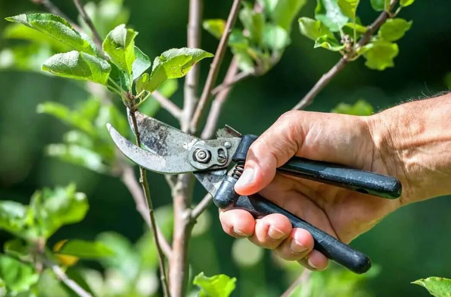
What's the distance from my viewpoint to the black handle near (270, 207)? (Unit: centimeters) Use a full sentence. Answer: The black handle near (270, 207) lies at roughly 66.8 cm from the camera.
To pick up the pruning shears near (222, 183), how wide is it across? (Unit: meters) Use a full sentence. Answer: A grasp on the pruning shears near (222, 183) requires a jaw opening of about 0.053 m.
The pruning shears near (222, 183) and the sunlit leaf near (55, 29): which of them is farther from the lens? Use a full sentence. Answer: Measured from the camera, the farther of the pruning shears near (222, 183) and the sunlit leaf near (55, 29) is the pruning shears.
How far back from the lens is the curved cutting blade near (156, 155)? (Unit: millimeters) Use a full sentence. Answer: The camera sees the curved cutting blade near (156, 155) at a depth of 658 mm.
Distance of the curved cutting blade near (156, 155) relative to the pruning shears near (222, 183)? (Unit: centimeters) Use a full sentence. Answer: The distance of the pruning shears near (222, 183) from the curved cutting blade near (156, 155) is about 5.3 cm.
